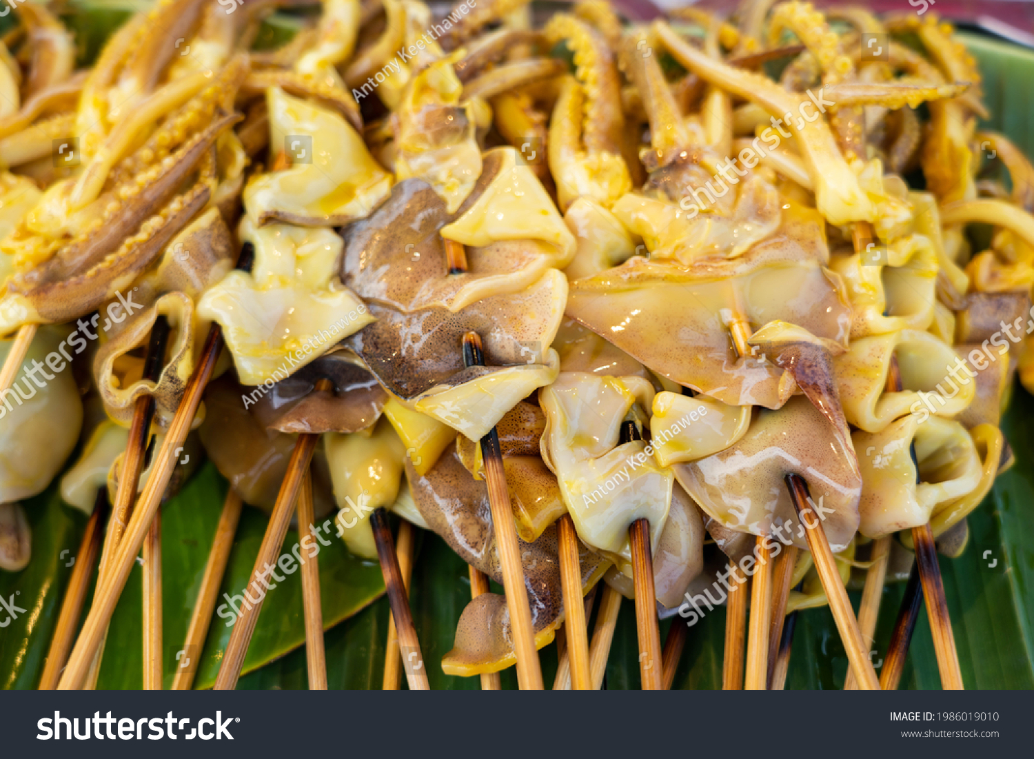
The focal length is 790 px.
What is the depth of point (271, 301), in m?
0.202
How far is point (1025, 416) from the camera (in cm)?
24.3
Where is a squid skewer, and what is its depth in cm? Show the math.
Position in the image: (502, 517)
Edge pixels: (453, 241), (533, 688)
Size in the image = sqrt((533 - 453)^2 + (688 - 241)^2) = 454 px
True size ≈ 10.0 cm
Depth = focal length * true size / size in the image = 790 * 10.0 / 454 = 17.4 cm
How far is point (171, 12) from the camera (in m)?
0.238
